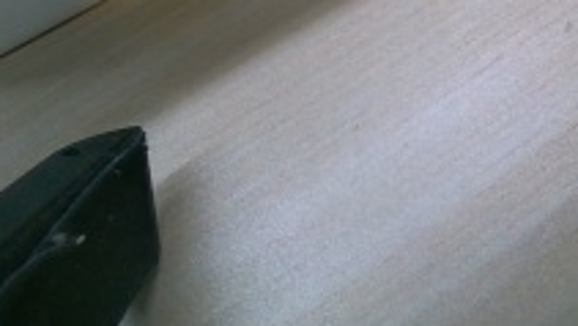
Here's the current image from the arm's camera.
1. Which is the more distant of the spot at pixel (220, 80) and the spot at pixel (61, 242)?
The spot at pixel (220, 80).
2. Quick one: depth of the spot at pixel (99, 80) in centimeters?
Approximately 11.4 cm.
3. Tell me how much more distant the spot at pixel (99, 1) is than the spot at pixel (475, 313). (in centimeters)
It's 2.3 cm farther away.
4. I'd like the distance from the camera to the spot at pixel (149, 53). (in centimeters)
11.4 cm, roughly.
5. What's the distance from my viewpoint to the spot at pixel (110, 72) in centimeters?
Somewhere near 11.4 cm.
